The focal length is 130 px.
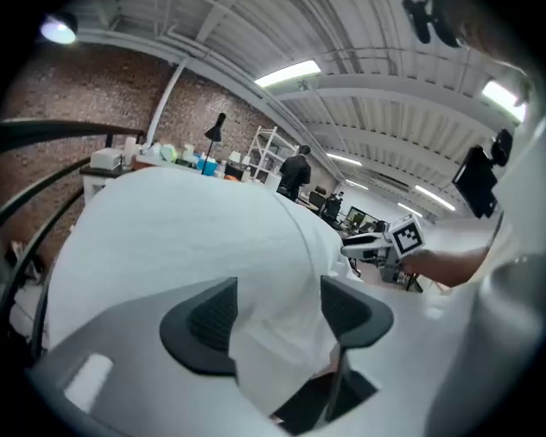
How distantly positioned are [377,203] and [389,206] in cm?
49.0

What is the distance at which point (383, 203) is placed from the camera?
443.1 centimetres

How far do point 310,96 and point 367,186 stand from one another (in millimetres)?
4600

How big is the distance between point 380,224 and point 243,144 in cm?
341.9

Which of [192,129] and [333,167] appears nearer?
[192,129]

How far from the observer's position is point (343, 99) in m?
1.812

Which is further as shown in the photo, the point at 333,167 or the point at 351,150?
the point at 333,167

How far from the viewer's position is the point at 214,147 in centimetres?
250.5

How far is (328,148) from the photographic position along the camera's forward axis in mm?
4556

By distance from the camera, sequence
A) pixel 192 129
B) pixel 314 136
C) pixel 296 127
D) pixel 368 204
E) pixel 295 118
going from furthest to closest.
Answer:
pixel 368 204 → pixel 314 136 → pixel 296 127 → pixel 295 118 → pixel 192 129

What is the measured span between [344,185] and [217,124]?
6.098 m

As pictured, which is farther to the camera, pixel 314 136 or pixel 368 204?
pixel 368 204

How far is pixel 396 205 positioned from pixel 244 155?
5.867 metres

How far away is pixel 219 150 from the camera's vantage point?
2623mm

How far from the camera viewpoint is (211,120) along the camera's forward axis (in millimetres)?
2160

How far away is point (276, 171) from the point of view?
3419 millimetres

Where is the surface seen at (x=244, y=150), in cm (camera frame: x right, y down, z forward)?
(-72.5, -168.5, 298.6)

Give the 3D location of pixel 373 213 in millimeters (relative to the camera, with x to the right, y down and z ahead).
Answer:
(4246, -177, 4707)

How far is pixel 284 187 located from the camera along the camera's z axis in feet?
6.015

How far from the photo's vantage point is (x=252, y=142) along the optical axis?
9.583 feet

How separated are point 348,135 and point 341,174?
256.6 centimetres

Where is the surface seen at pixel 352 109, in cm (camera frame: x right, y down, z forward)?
(164.9, -225.9, 194.5)

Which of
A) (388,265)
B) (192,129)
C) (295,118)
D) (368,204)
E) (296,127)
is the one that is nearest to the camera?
(388,265)
